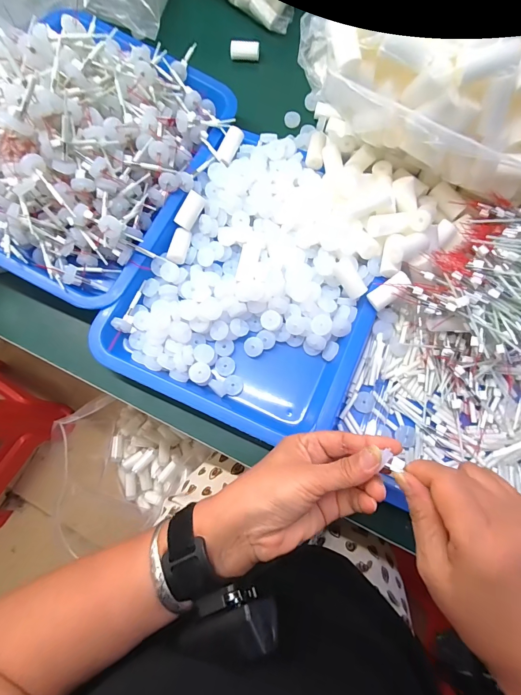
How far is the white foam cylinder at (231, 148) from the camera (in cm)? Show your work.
Edge pixels: (239, 128), (221, 162)
Real size ≈ 4.6 cm
Apparent size = sqrt((239 - 221)^2 + (162 - 128)^2) = 38 px
Focal length ≈ 340 px
Depth = focal length * real size / apparent size = 340 * 4.6 / 38 = 41.2 cm
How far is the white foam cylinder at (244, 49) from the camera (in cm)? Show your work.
Edge pixels: (229, 50), (259, 50)
Real size ≈ 4.3 cm
Apparent size = 259 - 229 = 30 px
Depth = focal length * real size / apparent size = 340 * 4.3 / 30 = 48.7 cm
